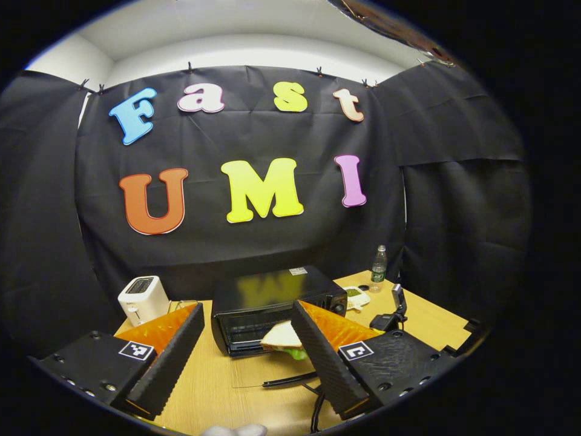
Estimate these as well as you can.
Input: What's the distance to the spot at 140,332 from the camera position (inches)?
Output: It's 2.6 in away.
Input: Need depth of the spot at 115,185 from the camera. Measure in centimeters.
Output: 54.3 cm.
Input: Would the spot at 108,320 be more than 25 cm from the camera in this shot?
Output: yes
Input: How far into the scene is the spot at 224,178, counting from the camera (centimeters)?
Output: The depth is 72.1 cm.
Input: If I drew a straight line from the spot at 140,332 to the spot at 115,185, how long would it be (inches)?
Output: It comes to 32.4 in.
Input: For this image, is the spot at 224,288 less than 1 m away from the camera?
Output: yes
